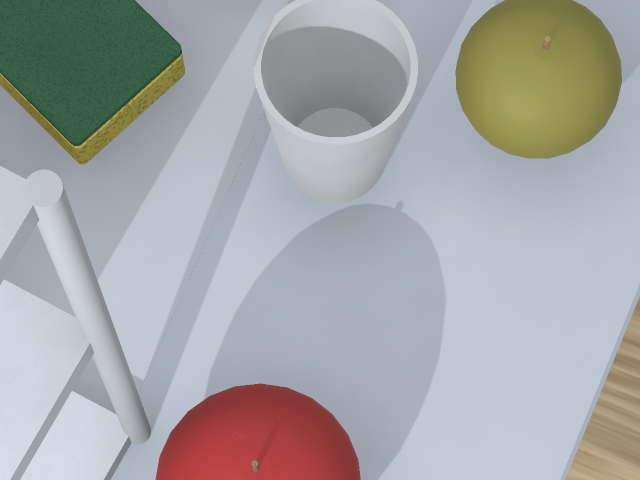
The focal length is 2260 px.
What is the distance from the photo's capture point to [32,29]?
978 mm

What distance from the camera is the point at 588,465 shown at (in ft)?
5.13

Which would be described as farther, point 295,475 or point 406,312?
point 406,312

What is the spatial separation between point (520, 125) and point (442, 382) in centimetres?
11.5

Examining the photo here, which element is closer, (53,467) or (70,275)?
(70,275)

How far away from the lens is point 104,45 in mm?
976

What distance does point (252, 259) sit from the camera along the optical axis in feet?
3.22

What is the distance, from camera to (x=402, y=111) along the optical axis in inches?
34.95

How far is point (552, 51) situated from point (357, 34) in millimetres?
82

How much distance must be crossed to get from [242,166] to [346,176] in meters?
0.07

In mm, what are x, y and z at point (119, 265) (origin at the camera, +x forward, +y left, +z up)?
(980, 87, -11)

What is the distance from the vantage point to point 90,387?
3.165ft

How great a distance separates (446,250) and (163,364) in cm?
13.2

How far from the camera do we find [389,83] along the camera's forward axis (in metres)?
0.94

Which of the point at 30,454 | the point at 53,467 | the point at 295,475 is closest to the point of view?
the point at 30,454

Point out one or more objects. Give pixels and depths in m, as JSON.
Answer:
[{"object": "cup", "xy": [335, 92], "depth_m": 0.982}]

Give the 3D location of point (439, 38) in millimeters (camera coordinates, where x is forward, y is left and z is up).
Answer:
(1010, -53, 90)

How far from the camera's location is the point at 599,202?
3.241 feet
